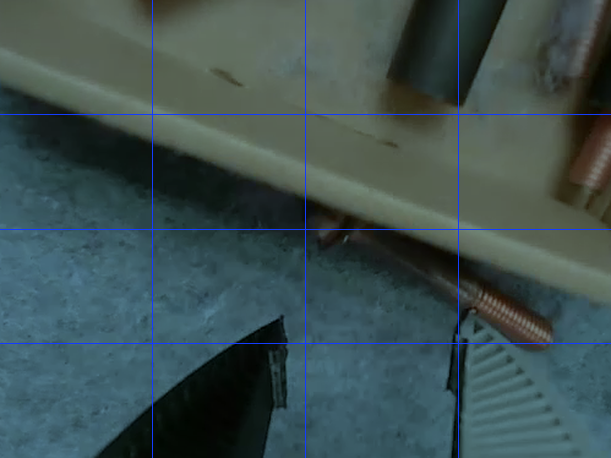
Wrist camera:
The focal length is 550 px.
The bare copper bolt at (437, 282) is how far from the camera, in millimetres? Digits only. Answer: 136
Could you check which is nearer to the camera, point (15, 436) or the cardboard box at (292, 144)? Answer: cardboard box at (292, 144)
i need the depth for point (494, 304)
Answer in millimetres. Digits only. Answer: 138
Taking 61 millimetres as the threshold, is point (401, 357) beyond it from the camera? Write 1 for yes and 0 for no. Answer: 1
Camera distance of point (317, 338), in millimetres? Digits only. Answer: 150
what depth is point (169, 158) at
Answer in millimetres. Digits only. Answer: 136
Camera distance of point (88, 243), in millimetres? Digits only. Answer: 143
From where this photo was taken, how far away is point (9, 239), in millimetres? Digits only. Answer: 143
